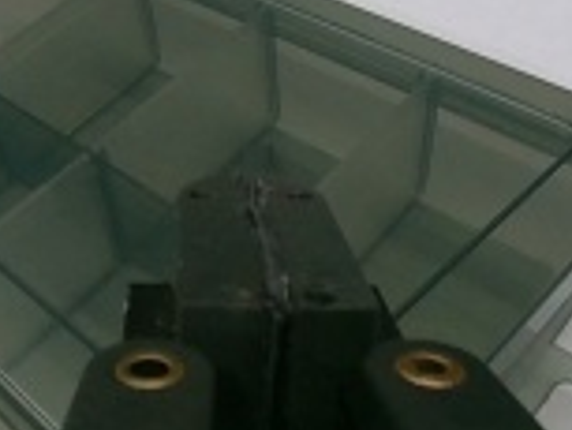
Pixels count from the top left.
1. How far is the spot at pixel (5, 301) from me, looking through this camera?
17.7 centimetres.
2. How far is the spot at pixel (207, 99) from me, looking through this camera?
20.8 centimetres.
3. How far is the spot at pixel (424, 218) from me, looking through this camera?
21.3 centimetres.
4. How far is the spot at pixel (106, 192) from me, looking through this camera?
18.8 centimetres.
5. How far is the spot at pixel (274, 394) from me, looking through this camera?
8.2 centimetres.
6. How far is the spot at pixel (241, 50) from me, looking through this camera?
20.8 centimetres.
